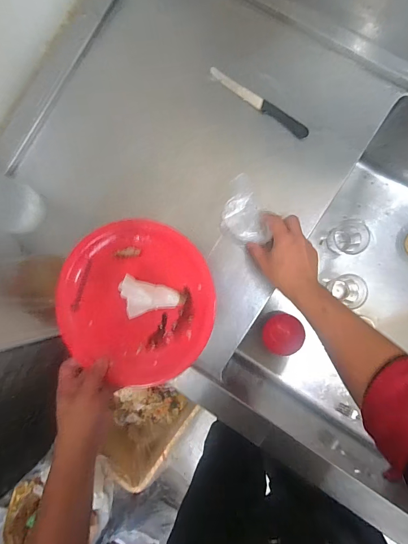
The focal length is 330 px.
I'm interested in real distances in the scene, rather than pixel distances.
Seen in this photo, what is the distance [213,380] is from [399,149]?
26.81 inches

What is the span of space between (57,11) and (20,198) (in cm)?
36.3

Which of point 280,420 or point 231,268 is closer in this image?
point 231,268

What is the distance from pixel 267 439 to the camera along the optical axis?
56.4 centimetres

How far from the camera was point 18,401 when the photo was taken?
0.594m

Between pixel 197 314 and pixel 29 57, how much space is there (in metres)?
0.586

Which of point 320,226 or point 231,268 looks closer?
point 231,268

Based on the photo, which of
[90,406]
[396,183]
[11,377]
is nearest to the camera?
[90,406]

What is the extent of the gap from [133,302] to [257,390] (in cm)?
45.2

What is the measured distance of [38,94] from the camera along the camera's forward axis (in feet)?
2.092

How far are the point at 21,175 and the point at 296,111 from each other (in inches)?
20.29

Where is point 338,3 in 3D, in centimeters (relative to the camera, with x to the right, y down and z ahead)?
(21.0, -41.8, 51.3)

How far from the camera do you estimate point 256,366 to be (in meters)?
0.804

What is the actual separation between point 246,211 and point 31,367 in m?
0.483

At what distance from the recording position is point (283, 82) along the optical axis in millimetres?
584

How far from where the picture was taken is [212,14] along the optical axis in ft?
1.958

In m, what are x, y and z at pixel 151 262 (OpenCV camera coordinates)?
(-0.081, -0.015, 0.508)

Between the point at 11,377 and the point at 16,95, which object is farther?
the point at 16,95

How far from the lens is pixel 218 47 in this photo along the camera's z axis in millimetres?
606

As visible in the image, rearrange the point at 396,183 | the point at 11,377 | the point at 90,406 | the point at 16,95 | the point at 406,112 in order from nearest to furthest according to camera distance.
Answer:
the point at 90,406, the point at 11,377, the point at 16,95, the point at 406,112, the point at 396,183

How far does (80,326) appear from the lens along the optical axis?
0.510 metres

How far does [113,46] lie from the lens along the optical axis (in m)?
0.612

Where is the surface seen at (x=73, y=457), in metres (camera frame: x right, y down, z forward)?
(-0.184, 0.261, 0.464)
